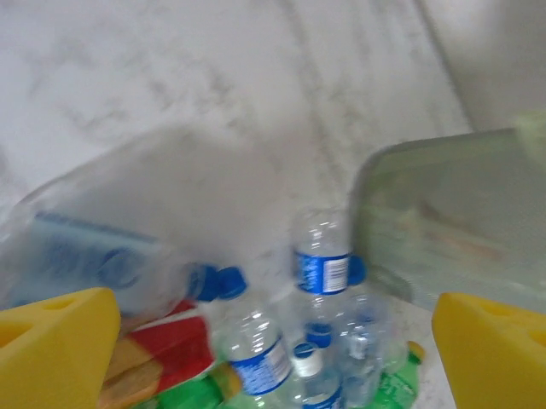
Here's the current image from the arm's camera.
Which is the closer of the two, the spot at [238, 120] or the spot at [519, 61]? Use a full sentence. Depth-wise, of the spot at [238, 120] and the spot at [519, 61], the nearer is the spot at [238, 120].
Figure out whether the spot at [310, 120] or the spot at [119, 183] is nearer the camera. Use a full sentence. Of the spot at [119, 183] and the spot at [310, 120], the one in front from the camera's view is the spot at [119, 183].
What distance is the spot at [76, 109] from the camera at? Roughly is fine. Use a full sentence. From where the picture was taken, the spot at [76, 109] is about 25 cm away.
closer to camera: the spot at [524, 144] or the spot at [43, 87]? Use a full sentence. Between the spot at [524, 144] and the spot at [43, 87], the one more in the foreground is the spot at [43, 87].
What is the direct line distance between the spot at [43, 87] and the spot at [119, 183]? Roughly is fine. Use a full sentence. The spot at [119, 183] lies at a distance from the spot at [43, 87] of about 8 cm.
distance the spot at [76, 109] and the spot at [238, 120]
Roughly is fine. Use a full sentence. A string stretched from the spot at [76, 109] to the spot at [238, 120] would measure 14 cm.
